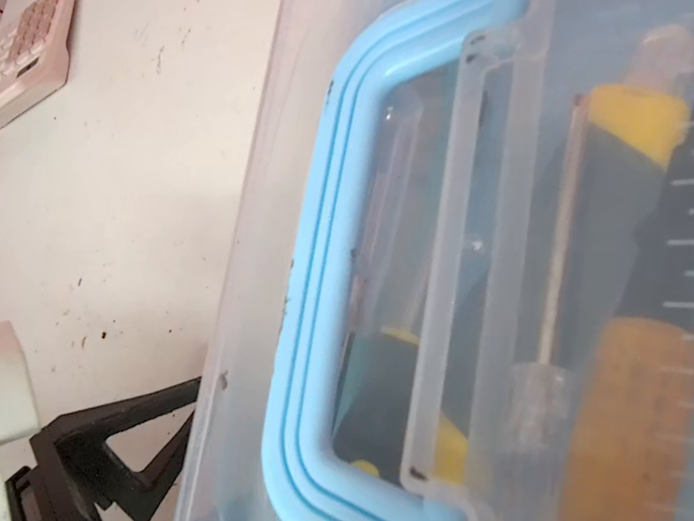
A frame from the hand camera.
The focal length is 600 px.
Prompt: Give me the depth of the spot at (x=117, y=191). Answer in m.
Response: 0.430

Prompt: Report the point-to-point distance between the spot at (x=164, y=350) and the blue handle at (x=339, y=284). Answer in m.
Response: 0.246

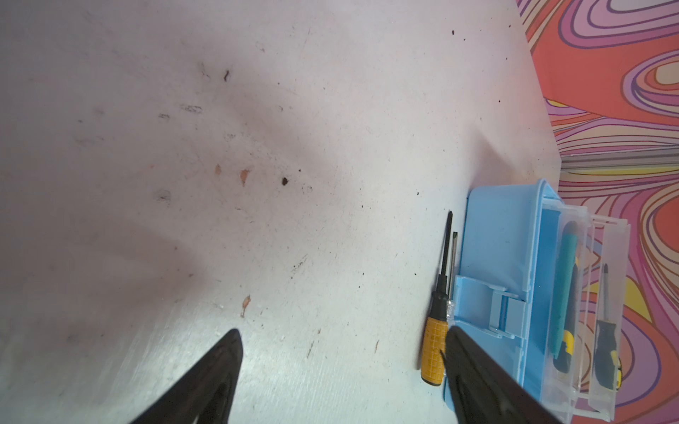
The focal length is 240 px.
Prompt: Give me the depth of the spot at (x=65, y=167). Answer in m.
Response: 0.084

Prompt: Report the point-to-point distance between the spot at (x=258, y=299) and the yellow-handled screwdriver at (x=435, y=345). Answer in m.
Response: 0.186

